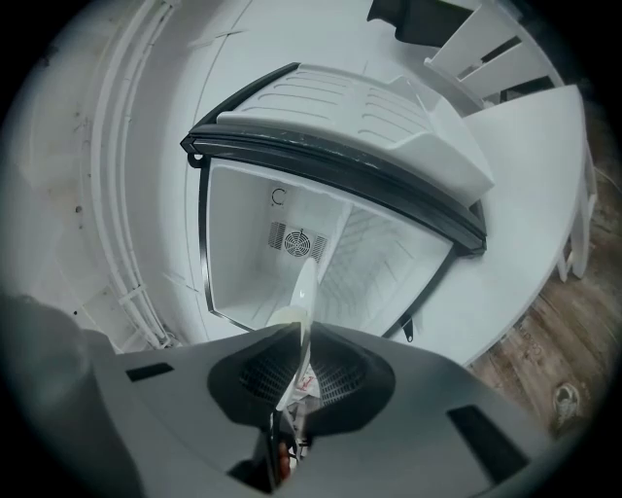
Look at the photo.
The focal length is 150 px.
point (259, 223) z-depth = 17 inches.
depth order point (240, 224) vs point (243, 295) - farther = Point (243, 295).
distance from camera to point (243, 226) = 14 inches.
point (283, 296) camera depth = 19 inches.
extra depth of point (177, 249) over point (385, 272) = 32 inches.
